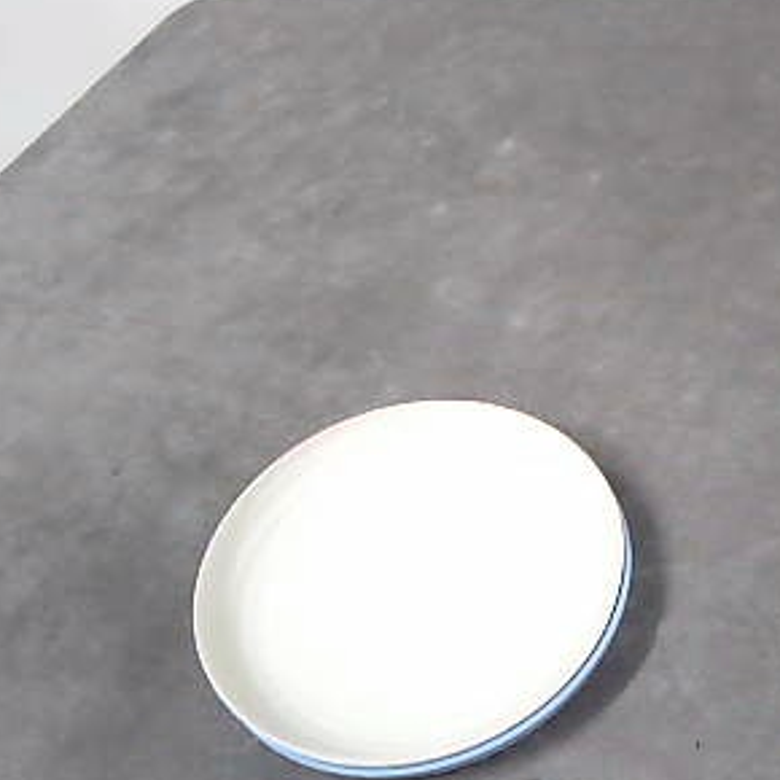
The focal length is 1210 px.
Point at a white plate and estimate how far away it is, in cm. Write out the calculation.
Pixel: (407, 582)
Edges: (260, 741), (564, 437)
Apparent size = √((564 - 260)² + (741 - 437)²) = 430 px
Actual size ≈ 20.0 cm
Distance = focal length · actual size / apparent size = 1210 · 20.0 / 430 = 56.3 cm
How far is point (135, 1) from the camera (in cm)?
114.6
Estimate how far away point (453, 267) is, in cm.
74.0
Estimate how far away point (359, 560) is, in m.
0.59
